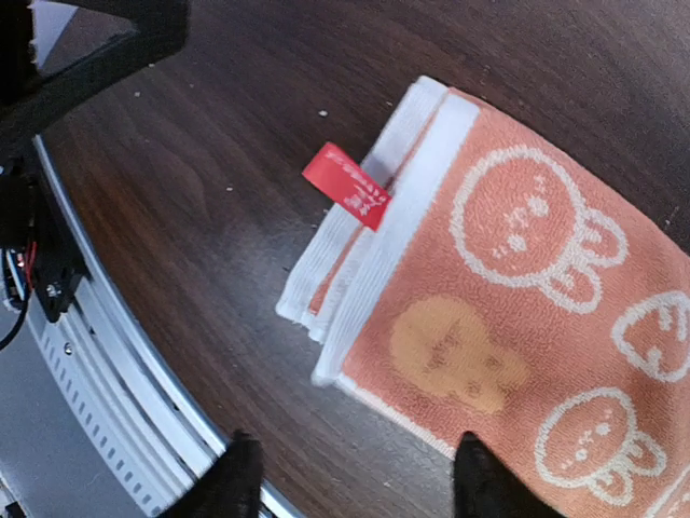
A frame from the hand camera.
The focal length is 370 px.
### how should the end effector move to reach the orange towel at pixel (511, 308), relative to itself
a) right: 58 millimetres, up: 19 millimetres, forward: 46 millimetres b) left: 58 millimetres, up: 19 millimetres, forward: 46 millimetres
a

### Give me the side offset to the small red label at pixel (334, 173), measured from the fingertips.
Left: 7 millimetres

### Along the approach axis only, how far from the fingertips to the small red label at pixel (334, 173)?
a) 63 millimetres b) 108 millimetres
a

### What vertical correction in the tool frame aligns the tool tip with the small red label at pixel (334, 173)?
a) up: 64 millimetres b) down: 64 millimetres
a

